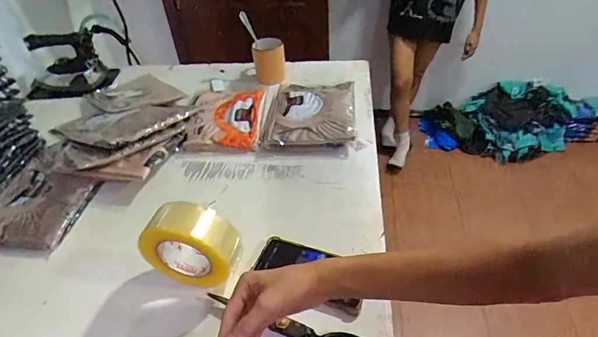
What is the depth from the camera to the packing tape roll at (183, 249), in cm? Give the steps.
Edge pixels: (150, 220), (233, 268)
Physical size parallel to the image plane: about 13.6 cm
Apparent size = sqrt((233 - 150)^2 + (268 - 220)^2) = 96 px
Focal length: about 390 px
Depth = focal length * physical size / apparent size = 390 * 13.6 / 96 = 55.2 cm
